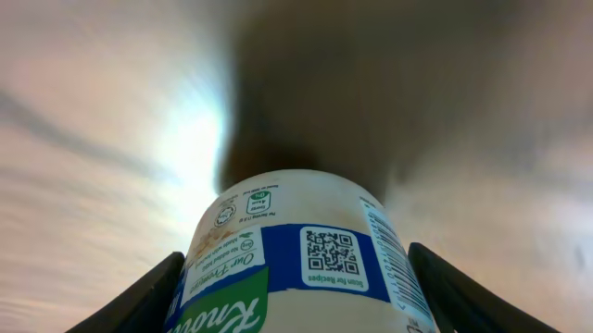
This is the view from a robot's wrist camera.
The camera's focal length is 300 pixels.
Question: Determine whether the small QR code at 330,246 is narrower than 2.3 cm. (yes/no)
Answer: yes

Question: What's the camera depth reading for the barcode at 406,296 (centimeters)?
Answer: 6.4 cm

